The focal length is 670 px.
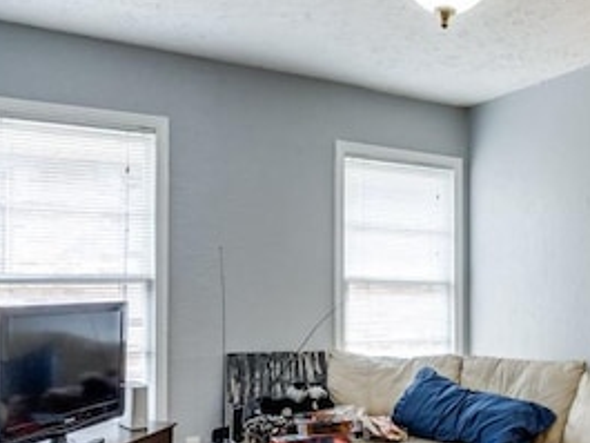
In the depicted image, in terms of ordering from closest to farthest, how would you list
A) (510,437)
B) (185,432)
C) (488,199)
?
(510,437), (185,432), (488,199)

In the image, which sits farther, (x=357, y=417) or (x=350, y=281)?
(x=350, y=281)

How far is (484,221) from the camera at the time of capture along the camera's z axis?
462 cm

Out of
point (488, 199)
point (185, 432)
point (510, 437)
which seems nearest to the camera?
point (510, 437)

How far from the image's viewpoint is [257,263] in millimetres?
4142

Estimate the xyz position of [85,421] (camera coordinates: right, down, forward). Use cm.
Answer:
(-95, 95, 321)

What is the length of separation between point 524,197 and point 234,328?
2.04m

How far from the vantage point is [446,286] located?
472 cm

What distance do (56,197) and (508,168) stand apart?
275cm

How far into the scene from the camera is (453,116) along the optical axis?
190 inches

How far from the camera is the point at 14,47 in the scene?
3.74 m

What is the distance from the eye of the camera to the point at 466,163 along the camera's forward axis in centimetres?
481

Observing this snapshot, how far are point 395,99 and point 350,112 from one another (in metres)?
0.38

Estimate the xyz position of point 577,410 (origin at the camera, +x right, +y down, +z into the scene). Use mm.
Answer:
(1517, 1014, 3288)

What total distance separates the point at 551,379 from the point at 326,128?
2.11 meters

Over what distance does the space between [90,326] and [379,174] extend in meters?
2.16

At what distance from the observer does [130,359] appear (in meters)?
3.82

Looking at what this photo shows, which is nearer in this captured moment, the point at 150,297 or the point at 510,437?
the point at 510,437

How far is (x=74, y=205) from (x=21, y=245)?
0.33m

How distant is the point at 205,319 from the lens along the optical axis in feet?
13.1

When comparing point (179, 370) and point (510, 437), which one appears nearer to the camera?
point (510, 437)

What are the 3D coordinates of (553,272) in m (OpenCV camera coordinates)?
(1.61, 0.32, 3.94)

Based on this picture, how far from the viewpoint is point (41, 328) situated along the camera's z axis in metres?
3.09
